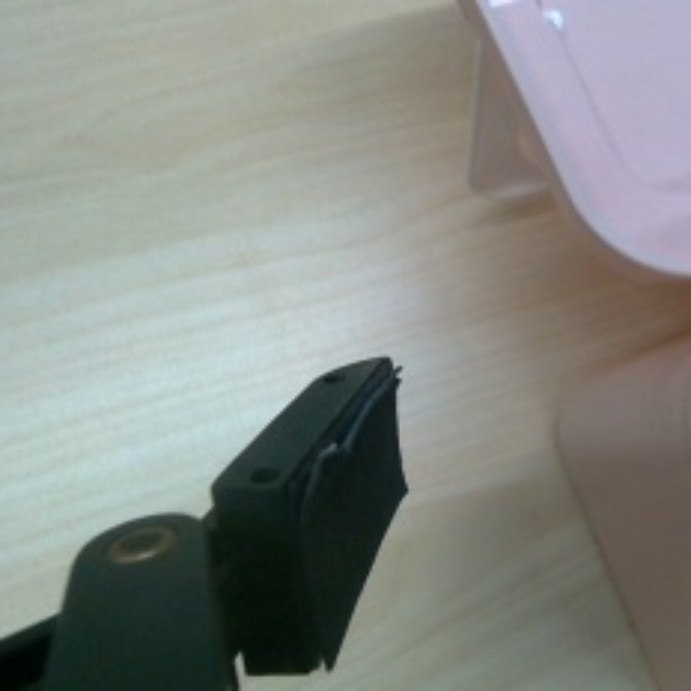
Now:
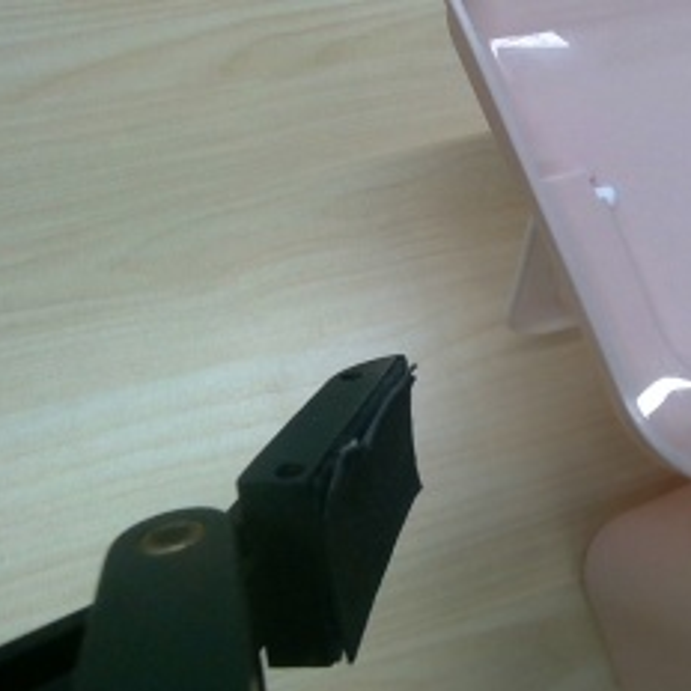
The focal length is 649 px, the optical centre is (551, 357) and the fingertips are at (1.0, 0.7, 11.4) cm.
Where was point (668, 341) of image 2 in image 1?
[623, 160]
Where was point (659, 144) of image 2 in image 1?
out of view
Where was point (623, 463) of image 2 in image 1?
[594, 331]
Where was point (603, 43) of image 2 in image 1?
out of view
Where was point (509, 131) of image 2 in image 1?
out of view
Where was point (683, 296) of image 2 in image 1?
[635, 117]
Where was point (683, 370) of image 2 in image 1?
[639, 188]
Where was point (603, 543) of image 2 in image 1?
[574, 409]
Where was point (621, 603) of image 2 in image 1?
[590, 447]
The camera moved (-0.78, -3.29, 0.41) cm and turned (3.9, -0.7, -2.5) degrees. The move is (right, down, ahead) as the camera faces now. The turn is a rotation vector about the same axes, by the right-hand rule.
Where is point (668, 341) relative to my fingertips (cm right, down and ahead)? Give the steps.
In image 1: (623, 160)
Lens distortion: small
Without the rotation = (623, 160) rotated by (-3.9, 0.7, 2.5) degrees = (637, 210)
Disparity in y = 210 - 341 = -131 px
Pixels from centre = 210 - 357 = -147 px
Depth = (focal length · move down - pixels from centre · move ahead) / disparity = (649 · (-3.29) - (-147) · 0.41) / (-131) = (-2135.21 - (-60.27)) / (-131) = -2074.94 / (-131) = 15.8 cm
Right of the camera = (x - centre x) · depth / focal length = (668 - 551) · 15.8 / 649 = 2.8 cm
Down from the camera = (y - centre y) · depth / focal length = (341 - 357) · 15.8 / 649 = -0.4 cm
Offset = (right, down, depth) - fingertips = (2.8, -0.4, 15.8) - (1.0, 0.7, 11.4) = (1.8, -1.1, 4.4) cm
Between the fingers? no
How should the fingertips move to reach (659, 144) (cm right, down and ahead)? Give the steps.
In image 1: out of view, so can't triangulate
Depth ≈ 17.8 cm
Right of the camera = (x - centre x) · depth / focal length = (659 - 551) · 17.8 / 649 = 3.0 cm
Down from the camera = (y - centre y) · depth / focal length = (144 - 357) · 17.8 / 649 = -5.8 cm
Offset = (right, down, depth) - fingertips = (3.0, -5.8, 17.8) - (1.0, 0.7, 11.4) = (2.0, -6.5, 6.4) cm
Between the fingers? no
